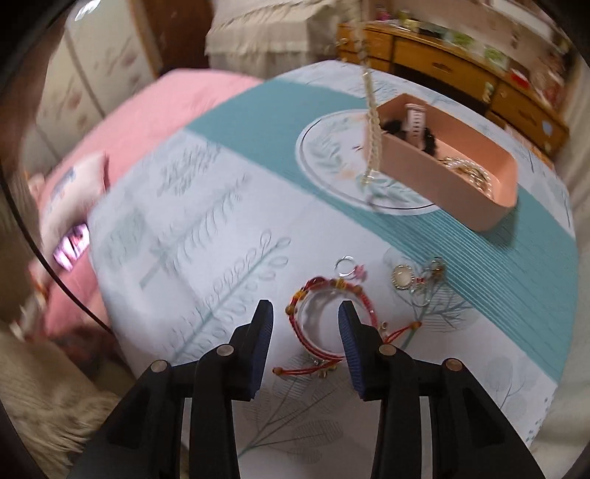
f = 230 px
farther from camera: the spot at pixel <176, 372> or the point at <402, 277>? point at <402, 277>
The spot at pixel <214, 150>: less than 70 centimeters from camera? yes
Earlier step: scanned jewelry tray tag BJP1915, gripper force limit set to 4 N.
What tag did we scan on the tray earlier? Tag BJP1915
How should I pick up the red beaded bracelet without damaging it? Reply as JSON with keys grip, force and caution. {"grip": "pinch the beaded band from both sides", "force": "light", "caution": "don't snag or pull the loose cord ends"}
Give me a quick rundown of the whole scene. A table with a leaf-patterned white and teal cloth has a red bracelet, a ring and some small jewelry lying on it. A pink open box holding more small items sits toward the back. Behind the table are a pink-covered seat on the left and a wooden cabinet with drawers, both blurry.
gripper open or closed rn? The gripper is open.
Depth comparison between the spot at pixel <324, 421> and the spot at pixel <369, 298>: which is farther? spot at pixel <369, 298>
